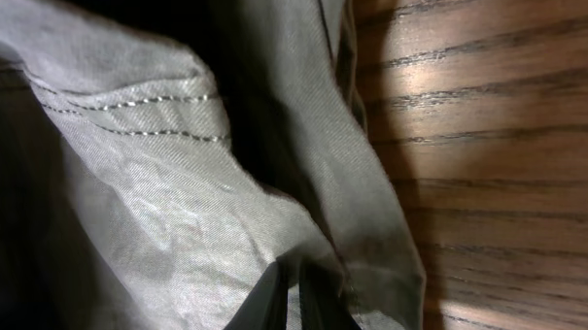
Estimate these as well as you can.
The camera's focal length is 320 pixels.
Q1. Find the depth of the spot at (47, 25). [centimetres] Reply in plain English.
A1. Measured from the camera, the spot at (47, 25) is 8.0cm away.

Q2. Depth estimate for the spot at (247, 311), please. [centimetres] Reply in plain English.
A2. The distance between the lens and the spot at (247, 311) is 6.4cm.

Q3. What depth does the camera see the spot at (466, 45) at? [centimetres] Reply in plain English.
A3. The estimated depth of the spot at (466, 45) from the camera is 6.1cm.

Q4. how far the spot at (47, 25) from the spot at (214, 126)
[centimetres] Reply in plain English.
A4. Straight-line distance, the spot at (47, 25) to the spot at (214, 126): 5.0cm.

